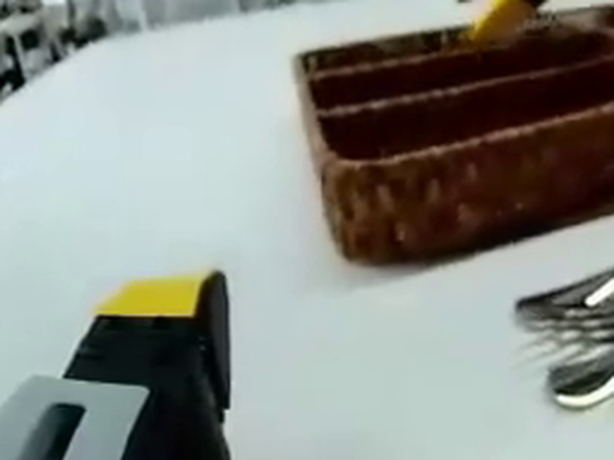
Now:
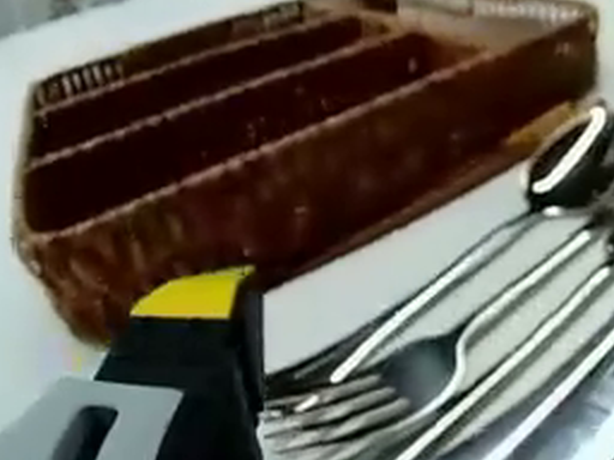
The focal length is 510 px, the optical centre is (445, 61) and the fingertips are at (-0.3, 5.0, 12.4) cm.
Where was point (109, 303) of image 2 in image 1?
[392, 229]
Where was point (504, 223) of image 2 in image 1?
out of view
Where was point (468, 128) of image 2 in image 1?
out of view
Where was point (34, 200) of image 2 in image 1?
[323, 141]
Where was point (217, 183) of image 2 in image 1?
[516, 143]
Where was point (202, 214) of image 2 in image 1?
[494, 165]
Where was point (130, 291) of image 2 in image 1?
[416, 220]
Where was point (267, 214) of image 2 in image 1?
[543, 175]
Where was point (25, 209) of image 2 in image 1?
[326, 143]
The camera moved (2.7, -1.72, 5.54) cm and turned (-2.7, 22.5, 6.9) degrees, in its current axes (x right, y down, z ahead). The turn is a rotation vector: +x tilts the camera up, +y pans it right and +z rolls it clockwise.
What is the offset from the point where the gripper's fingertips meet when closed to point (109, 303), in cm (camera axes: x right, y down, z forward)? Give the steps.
Same point in image 1: (392, 229)
Lens distortion: too large to triangulate
Depth by eye ≈ 14.1 cm
Right of the camera ≈ -12.3 cm
Down from the camera ≈ 8.8 cm
From the fingertips = (right, down, depth) - fingertips = (-12.3, 8.8, 14.1) - (-0.3, 5.0, 12.4) = (-12.0, 3.8, 1.7) cm
Would closing now pinch that exact spot? no
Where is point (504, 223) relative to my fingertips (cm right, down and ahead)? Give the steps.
Same point in image 1: out of view, so can't triangulate
Depth by eye ≈ 20.8 cm
Right of the camera ≈ 2.5 cm
Down from the camera ≈ 6.9 cm
From the fingertips = (right, down, depth) - fingertips = (2.5, 6.9, 20.8) - (-0.3, 5.0, 12.4) = (2.8, 1.9, 8.4) cm
Would closing now pinch that exact spot? no
